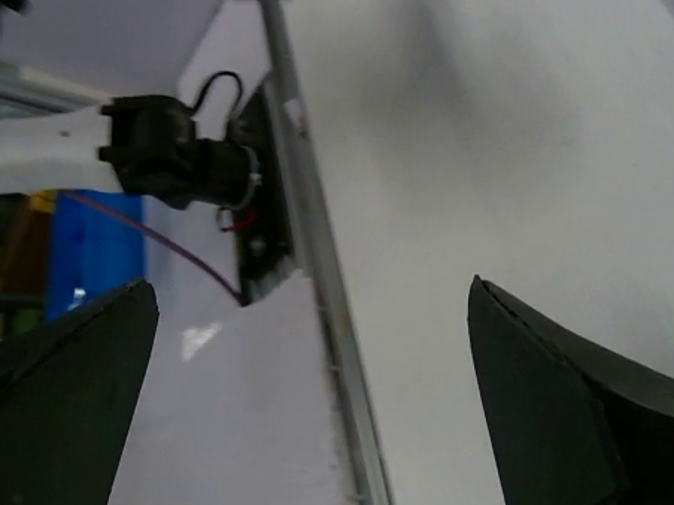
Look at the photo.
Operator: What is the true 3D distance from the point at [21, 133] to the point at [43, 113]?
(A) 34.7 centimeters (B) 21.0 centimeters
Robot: (A)
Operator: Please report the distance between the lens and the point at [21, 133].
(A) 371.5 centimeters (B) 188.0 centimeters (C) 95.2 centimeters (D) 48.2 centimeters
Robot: (D)
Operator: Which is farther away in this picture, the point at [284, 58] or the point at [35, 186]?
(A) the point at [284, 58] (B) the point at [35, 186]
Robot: (A)
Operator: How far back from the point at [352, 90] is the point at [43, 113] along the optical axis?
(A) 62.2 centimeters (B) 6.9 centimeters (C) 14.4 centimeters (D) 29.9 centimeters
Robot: (D)
